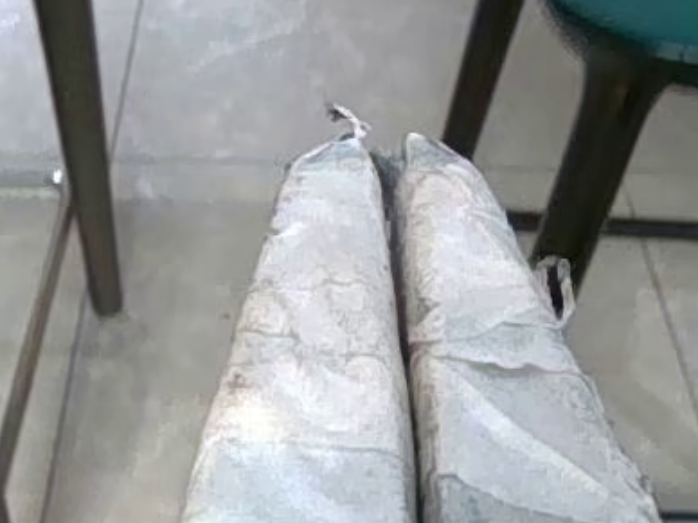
> From where this photo was taken, how far away is the spot at (474, 49) (centimeters)? Round it.
99
> Compared with the spot at (569, 223), is the spot at (83, 112) closer to the camera? True or false?
false
> Please tell me the depth of the spot at (274, 51) as seen from the camera. In centimeters, please. Round it.
156
> Quick one: how much further out is the spot at (87, 230) than the spot at (594, 90) (centimeters)? Round it.
41
